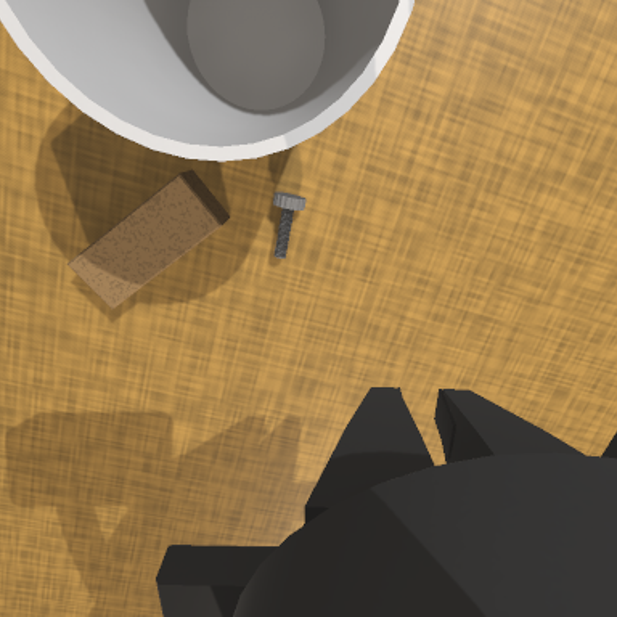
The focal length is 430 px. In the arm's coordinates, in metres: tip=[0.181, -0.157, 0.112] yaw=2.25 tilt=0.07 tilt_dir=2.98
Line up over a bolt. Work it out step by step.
Bolt: pixel (286, 219)
Going straight down, the gripper lands at: (365, 280)
Error right in the picture ≈ -0.039 m
Error up in the picture ≈ 0.031 m
Picture right, in the arm's axes = (cos(yaw), sin(yaw)) = (cos(2.25), sin(2.25)) = (-0.628, 0.778)
Picture up, in the arm's axes = (-sin(yaw), cos(yaw)) = (-0.778, -0.628)
Move = error right · picture right + error up · picture up = -0.039 · (-0.628, 0.778) + 0.031 · (-0.778, -0.628) = (0.000, -0.050) m
New position = tip + move = (0.181, -0.157) + (0.000, -0.050) = (0.181, -0.207) m
Distance to move = √(0.000² + (-0.050)²) = 0.050 m
Lined up before the move (within 0.02 m)? 0.050 ≥ 0.02, so no
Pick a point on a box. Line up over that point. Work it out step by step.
Box: pixel (150, 238)
Going straight down, the gripper lands at: (365, 280)
Error right in the picture ≈ -0.095 m
Error up in the picture ≈ 0.024 m
Picture right, in the arm's axes = (cos(yaw), sin(yaw)) = (cos(2.25), sin(2.25)) = (-0.628, 0.778)
Picture up, in the arm's axes = (-sin(yaw), cos(yaw)) = (-0.778, -0.628)
Move = error right · picture right + error up · picture up = -0.095 · (-0.628, 0.778) + 0.024 · (-0.778, -0.628) = (0.041, -0.089) m
New position = tip + move = (0.181, -0.157) + (0.041, -0.089) = (0.222, -0.246) m
Distance to move = √(0.041² + (-0.089)²) = 0.098 m
Lined up before the move (within 0.02 m)? 0.098 ≥ 0.02, so no
